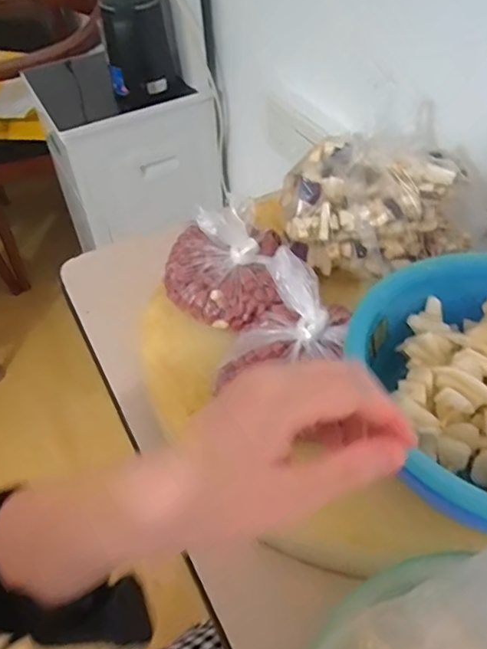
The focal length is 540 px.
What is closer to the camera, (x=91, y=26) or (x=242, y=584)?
(x=242, y=584)

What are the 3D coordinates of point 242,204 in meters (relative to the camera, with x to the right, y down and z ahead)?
(-0.001, -0.111, 0.500)

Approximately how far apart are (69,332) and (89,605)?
1.402 metres

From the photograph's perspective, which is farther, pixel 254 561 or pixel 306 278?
pixel 306 278

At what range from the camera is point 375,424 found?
247 millimetres

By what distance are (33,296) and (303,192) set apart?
1.437m

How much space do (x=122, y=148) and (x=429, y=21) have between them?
2.322 feet

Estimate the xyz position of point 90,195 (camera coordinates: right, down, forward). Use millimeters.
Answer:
(-317, -270, 1109)

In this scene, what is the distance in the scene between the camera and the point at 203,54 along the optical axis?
1042mm

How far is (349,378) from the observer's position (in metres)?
0.239

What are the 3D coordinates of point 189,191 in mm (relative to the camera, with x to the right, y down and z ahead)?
(-124, -309, 1240)

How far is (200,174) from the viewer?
48.03 inches

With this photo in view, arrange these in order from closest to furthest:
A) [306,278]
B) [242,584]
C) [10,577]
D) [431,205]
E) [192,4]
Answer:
[10,577] < [242,584] < [306,278] < [431,205] < [192,4]

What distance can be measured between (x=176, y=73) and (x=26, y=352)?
94.2 cm

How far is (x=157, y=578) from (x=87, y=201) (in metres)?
0.774

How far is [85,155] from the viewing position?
40.28 inches

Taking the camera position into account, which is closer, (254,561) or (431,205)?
(254,561)

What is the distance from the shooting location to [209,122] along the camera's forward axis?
3.698ft

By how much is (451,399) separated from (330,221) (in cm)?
19.9

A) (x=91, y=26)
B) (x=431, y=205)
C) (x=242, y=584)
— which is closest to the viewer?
(x=242, y=584)

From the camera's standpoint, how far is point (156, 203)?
1.215 metres

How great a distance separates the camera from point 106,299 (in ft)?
1.994

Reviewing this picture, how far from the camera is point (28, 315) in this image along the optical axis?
1.695 m
